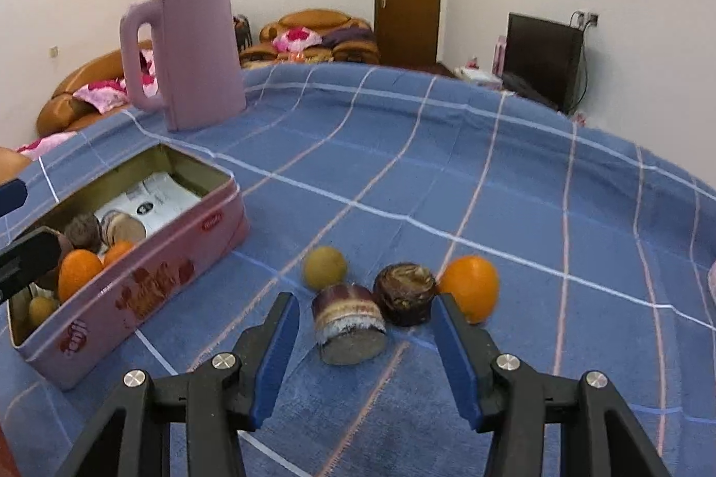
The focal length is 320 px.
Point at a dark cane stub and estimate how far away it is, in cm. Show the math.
Position in the image: (406, 294)
Endpoints: (393, 324), (413, 263)
Apparent span = sqrt((413 - 393)**2 + (324 - 263)**2) = 64 px
Physical span ~ 3.6 cm
Distance = focal length * physical span / apparent span = 320 * 3.6 / 64 = 18.0 cm
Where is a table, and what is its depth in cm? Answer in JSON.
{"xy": [514, 183], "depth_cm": 28.7}
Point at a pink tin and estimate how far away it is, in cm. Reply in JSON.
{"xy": [154, 276], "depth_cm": 16.3}
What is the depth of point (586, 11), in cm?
103.2
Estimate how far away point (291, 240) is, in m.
0.226
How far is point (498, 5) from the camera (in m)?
2.045
